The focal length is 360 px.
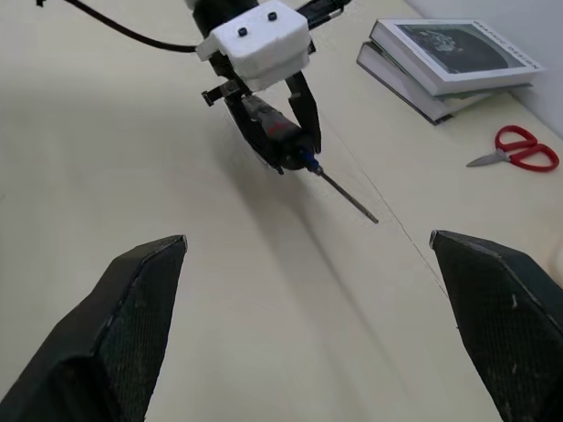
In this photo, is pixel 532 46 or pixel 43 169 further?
pixel 532 46

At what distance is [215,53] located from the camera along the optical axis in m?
0.242

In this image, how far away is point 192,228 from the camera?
306mm

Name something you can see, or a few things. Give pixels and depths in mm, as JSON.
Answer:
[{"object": "electric screwdriver", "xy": [281, 138], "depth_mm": 289}]

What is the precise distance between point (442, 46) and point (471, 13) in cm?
21.6

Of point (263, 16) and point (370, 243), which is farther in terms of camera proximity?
point (370, 243)

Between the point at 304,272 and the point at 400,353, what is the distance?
99 mm

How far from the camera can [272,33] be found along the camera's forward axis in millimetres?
190

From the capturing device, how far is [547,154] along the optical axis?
1.701 feet

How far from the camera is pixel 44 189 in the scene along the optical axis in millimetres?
294

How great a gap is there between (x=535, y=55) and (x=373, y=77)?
26.9 centimetres

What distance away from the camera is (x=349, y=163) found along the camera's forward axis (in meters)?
0.409

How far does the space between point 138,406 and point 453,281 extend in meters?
0.077

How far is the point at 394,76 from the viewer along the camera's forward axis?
520 mm

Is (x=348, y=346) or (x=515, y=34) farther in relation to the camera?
(x=515, y=34)

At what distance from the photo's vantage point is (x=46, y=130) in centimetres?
33.2

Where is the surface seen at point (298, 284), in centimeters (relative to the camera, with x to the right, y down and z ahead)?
(1.5, 6.1, 29.8)

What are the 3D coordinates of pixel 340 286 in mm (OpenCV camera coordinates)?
(51, 65, 307)
